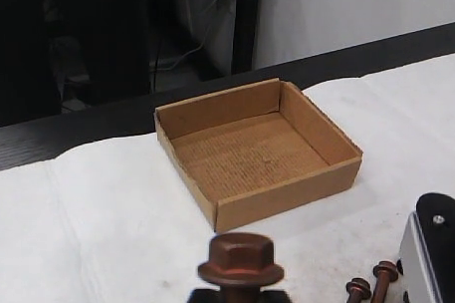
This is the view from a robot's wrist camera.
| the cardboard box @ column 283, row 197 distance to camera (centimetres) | 44.3 |
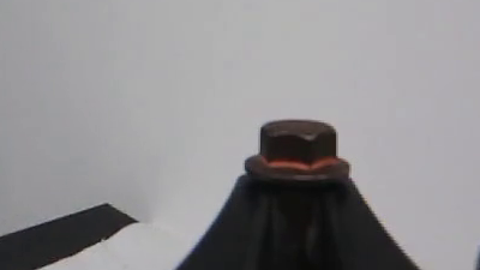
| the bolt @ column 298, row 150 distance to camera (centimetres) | 10.6 |
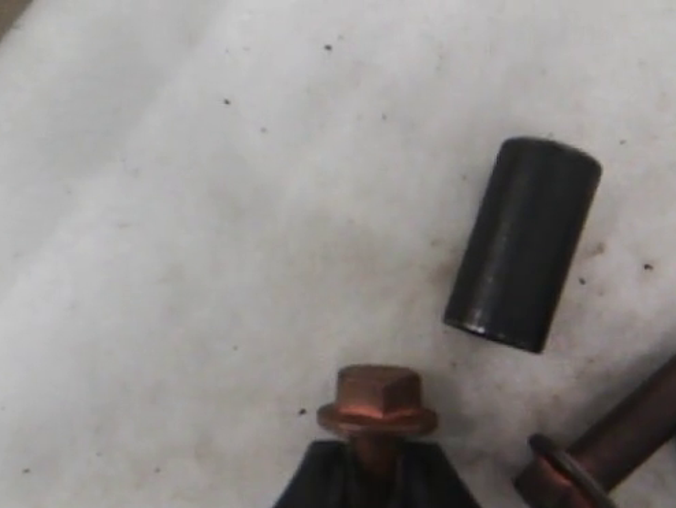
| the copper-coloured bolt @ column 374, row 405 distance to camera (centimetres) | 11.6 |
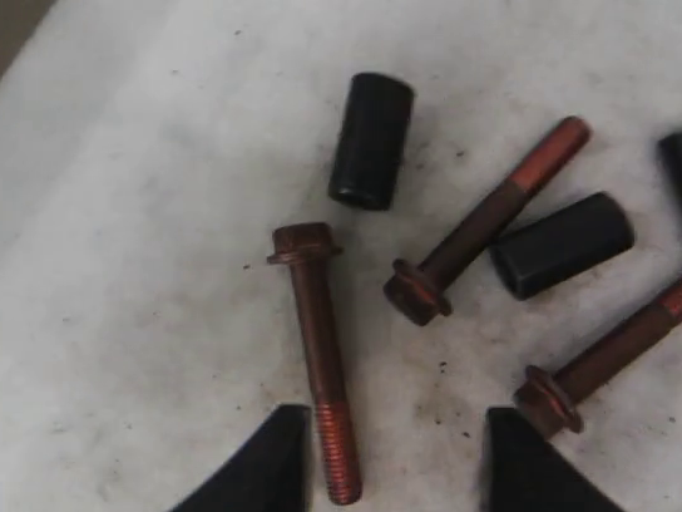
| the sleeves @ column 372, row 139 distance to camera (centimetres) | 16.0 |
